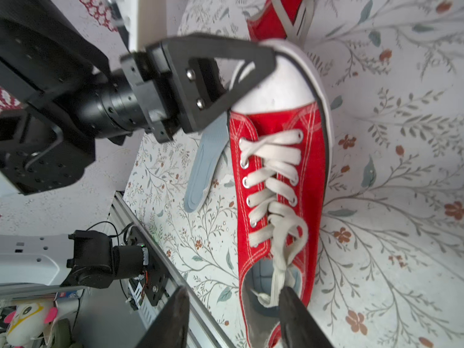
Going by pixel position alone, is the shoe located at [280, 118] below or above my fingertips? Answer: Above.
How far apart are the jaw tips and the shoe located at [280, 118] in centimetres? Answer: 12.8 cm.
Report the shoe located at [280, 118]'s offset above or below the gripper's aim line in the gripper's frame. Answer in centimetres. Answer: 5.5 cm up.
